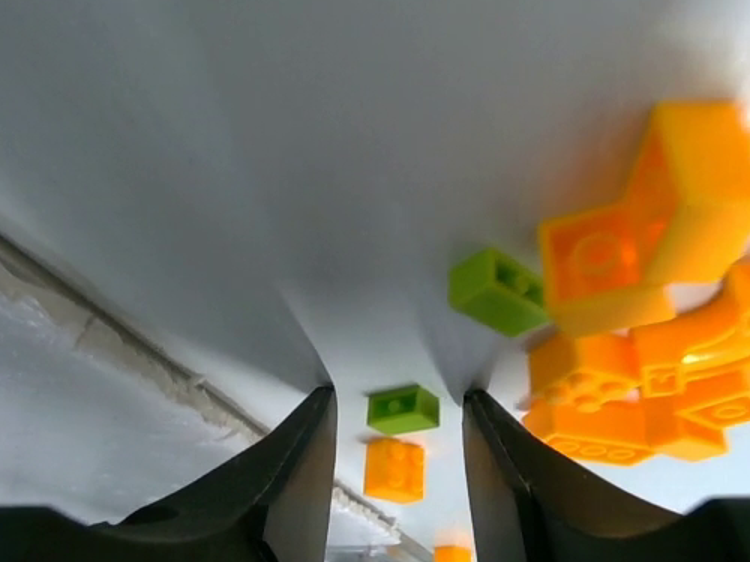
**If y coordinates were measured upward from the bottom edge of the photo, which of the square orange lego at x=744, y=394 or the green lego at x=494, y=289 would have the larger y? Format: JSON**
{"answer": "the green lego"}

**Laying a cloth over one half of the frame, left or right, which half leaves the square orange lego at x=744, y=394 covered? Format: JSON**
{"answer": "right"}

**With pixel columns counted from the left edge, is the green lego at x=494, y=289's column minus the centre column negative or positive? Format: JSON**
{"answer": "positive"}

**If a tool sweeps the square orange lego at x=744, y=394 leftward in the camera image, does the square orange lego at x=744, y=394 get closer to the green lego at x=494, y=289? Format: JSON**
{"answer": "yes"}

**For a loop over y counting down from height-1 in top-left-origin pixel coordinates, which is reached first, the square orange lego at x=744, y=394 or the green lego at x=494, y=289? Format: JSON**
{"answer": "the square orange lego"}

